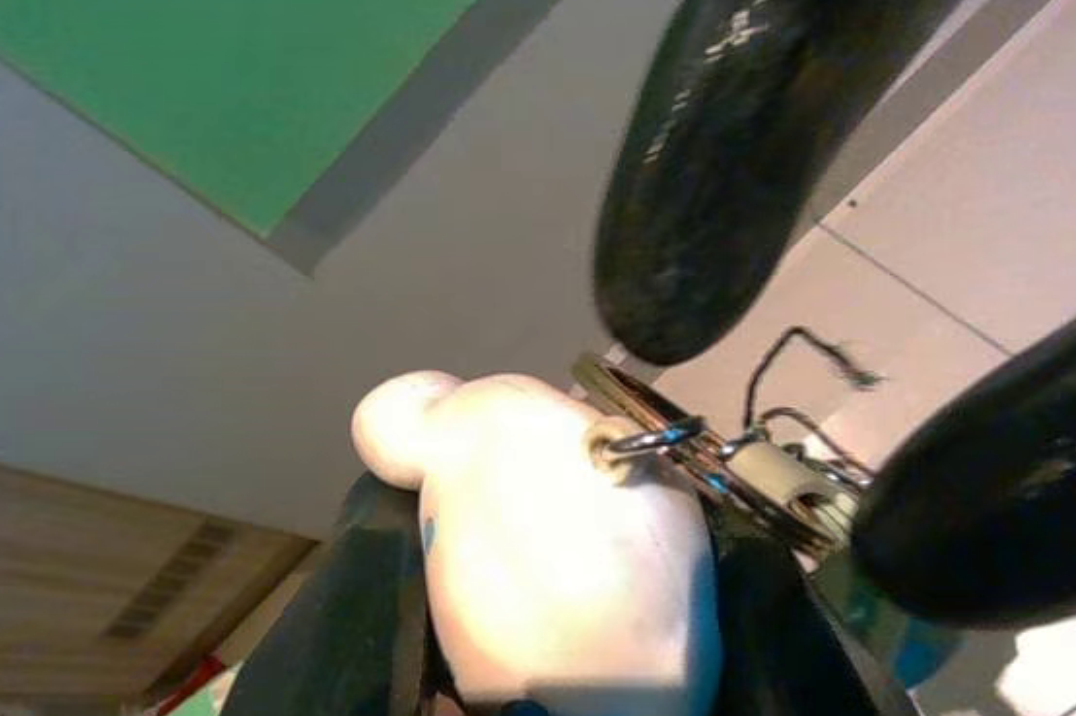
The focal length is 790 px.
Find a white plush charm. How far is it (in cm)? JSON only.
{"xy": [571, 577], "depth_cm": 6.2}
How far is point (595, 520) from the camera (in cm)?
6.5
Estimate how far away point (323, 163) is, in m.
0.58
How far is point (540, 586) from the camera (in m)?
0.06
